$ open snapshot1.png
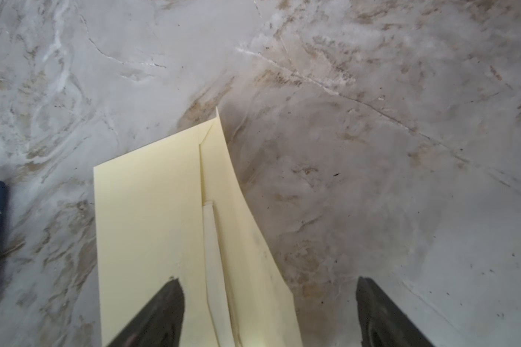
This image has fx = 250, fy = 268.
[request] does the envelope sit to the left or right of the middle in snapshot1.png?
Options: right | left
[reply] left
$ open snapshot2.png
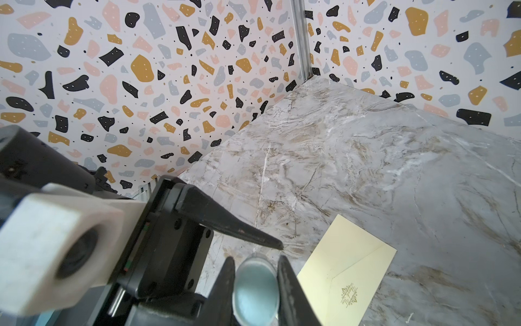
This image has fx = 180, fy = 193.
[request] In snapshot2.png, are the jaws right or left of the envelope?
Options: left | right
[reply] left
